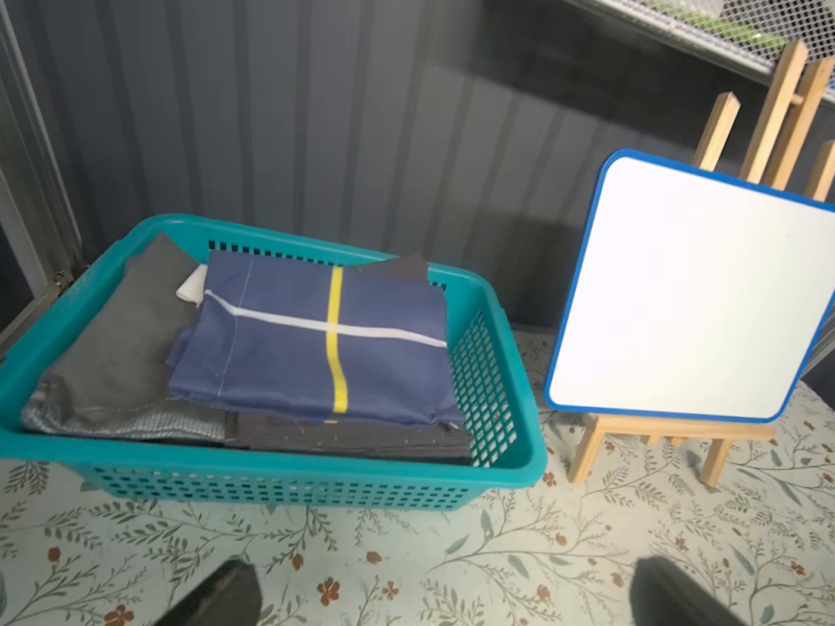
In the left-right direction, the folded pillowcase at (316, 343) is displaced from the claw by 99 mm left.
To aim the arm at the wooden easel at (774, 114), jog it 276 mm right and 105 mm up.
In the pointing direction, the distance still to close between the jaws and the wooden easel at (774, 114) is 311 mm.
Taken left-right from the claw, the teal basket at (242, 461) is located 113 mm left.
The forward distance from the fingertips along the approach axis to the folded pillowcase at (316, 343) is 225 mm.
